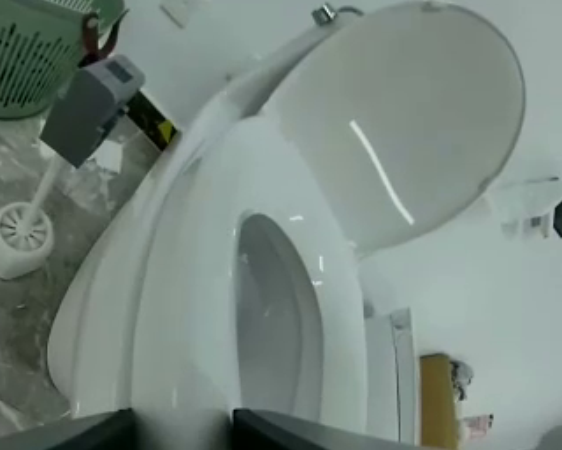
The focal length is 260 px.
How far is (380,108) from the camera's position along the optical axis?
1.315ft

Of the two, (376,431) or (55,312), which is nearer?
(55,312)

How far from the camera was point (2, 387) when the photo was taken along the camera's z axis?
0.211 metres

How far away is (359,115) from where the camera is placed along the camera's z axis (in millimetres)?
402

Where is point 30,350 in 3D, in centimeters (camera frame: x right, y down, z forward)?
(-41.5, 20.4, 28.1)

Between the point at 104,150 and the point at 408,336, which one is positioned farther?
the point at 408,336

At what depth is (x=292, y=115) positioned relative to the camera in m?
0.384

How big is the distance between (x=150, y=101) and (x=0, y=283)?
0.665 meters

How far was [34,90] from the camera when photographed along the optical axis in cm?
38.7

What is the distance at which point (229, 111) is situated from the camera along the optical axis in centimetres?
35.3

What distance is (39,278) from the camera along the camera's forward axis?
347 mm

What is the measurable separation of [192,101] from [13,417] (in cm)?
88.2

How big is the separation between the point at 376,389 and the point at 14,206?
1.090 meters

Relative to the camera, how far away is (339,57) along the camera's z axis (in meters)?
0.357

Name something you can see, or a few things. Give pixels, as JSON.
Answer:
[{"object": "seat", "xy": [185, 238]}]

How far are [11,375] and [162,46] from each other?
0.864m

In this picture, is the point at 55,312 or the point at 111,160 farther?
the point at 111,160

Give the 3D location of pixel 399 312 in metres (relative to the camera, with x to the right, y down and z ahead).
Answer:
(0.470, 0.312, 1.021)
